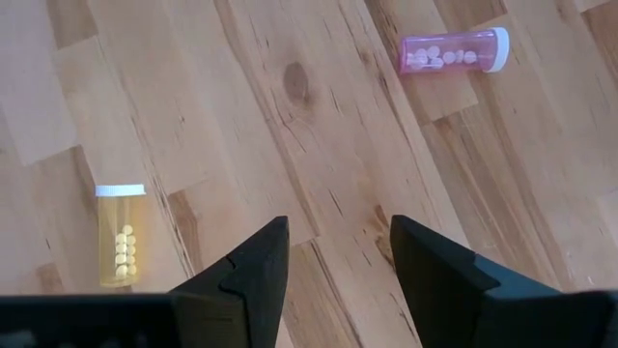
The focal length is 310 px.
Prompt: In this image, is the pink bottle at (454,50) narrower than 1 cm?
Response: no

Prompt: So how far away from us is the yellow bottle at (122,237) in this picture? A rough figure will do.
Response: Its depth is about 21 cm.

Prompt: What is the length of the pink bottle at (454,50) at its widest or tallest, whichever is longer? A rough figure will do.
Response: Approximately 6 cm.

